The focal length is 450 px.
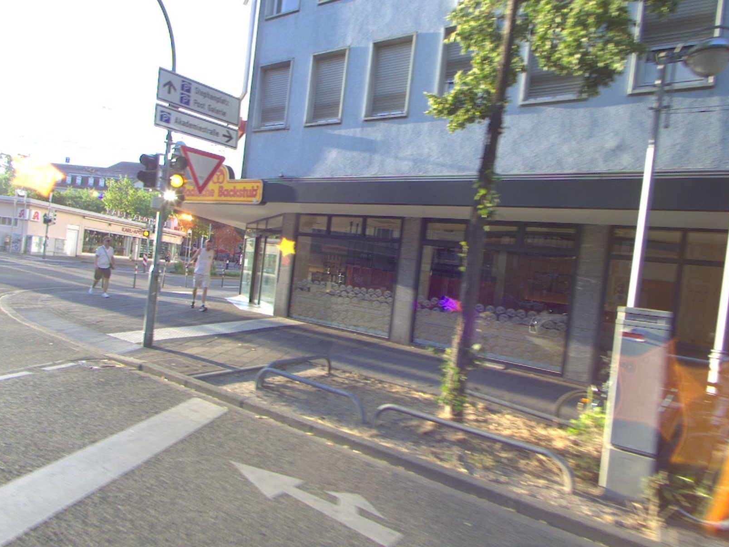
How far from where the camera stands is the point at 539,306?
1833cm

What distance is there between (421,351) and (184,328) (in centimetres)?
489

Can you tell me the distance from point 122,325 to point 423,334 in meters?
6.16

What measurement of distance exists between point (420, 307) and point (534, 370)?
102 inches

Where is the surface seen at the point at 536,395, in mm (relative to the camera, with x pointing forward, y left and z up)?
(6881, -2603, -1782)

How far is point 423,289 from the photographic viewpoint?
10196 mm

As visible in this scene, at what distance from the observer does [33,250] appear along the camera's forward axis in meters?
33.3

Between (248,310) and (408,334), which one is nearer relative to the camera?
(408,334)

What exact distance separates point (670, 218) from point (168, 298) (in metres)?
13.0

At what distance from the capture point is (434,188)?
787cm

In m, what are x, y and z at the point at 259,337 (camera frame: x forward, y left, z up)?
(9.06, 2.14, -1.25)

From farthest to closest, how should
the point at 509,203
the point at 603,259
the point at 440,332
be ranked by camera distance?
the point at 440,332 → the point at 603,259 → the point at 509,203

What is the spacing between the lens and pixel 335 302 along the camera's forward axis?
11013mm

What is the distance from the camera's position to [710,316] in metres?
11.1

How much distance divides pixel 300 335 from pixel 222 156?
3810 mm

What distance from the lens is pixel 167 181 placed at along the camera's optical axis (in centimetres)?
707

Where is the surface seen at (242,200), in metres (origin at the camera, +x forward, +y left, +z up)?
(10.32, 2.82, 1.63)

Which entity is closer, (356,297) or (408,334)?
(408,334)

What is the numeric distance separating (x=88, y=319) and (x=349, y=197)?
590cm

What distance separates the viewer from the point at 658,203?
6.23 meters

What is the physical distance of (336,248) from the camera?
871 inches

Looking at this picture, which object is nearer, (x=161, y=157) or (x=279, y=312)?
(x=161, y=157)

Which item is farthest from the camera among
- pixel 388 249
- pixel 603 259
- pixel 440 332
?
pixel 388 249
